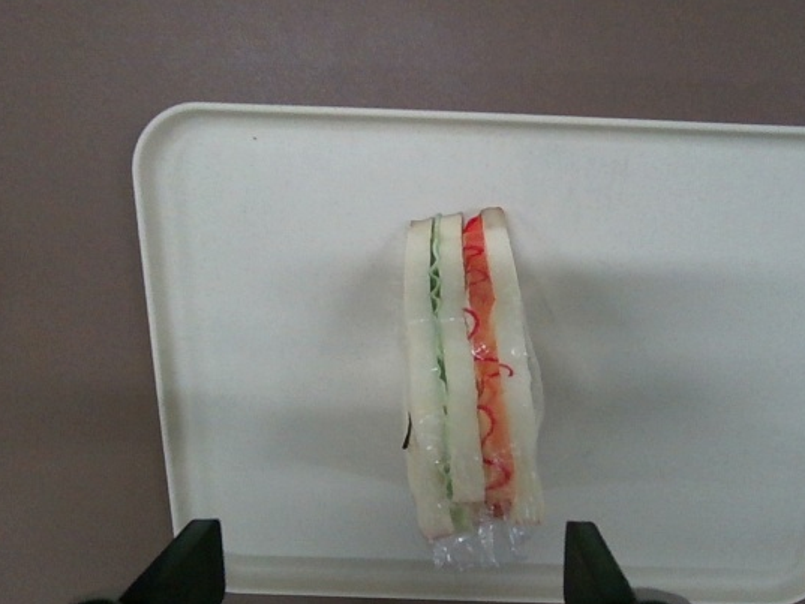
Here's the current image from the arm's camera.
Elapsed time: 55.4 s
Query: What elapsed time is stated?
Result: 55.4 s
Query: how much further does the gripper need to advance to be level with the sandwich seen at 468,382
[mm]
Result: approx. 75 millimetres
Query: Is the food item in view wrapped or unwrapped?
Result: Wrapped in clear plastic
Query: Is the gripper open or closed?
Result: The gripper is open.
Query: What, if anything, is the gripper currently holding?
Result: Nothing
